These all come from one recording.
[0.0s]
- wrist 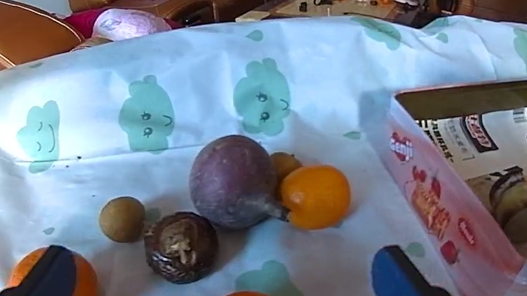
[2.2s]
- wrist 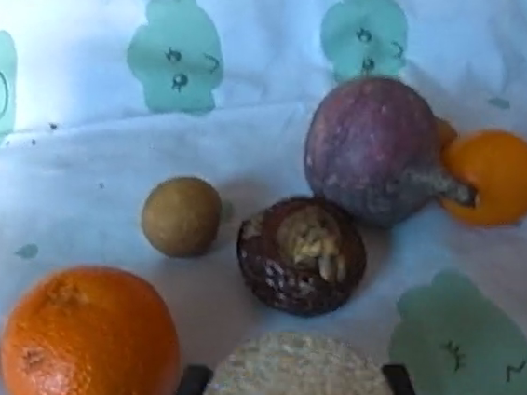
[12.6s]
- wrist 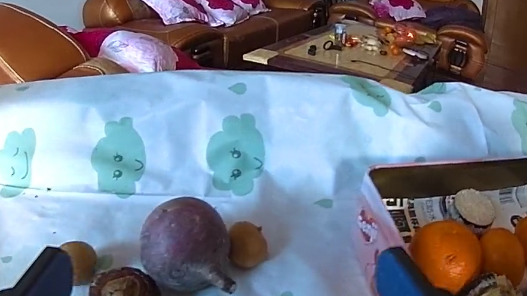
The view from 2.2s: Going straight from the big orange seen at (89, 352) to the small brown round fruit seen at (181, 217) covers 6.3 cm.
